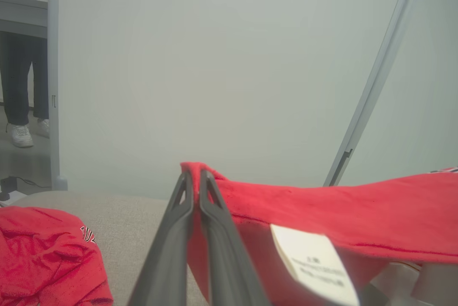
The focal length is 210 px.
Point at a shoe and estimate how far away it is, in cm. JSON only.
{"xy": [21, 136], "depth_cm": 141.4}
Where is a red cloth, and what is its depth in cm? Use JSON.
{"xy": [17, 257], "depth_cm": 22.4}
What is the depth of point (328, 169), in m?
0.782
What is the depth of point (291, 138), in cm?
72.3
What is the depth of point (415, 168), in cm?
80.3
